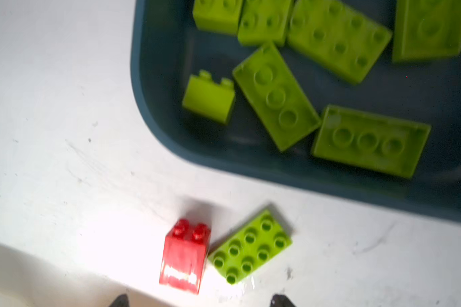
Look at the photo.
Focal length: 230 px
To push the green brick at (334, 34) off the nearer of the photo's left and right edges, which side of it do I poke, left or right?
left

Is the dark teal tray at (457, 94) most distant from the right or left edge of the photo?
left

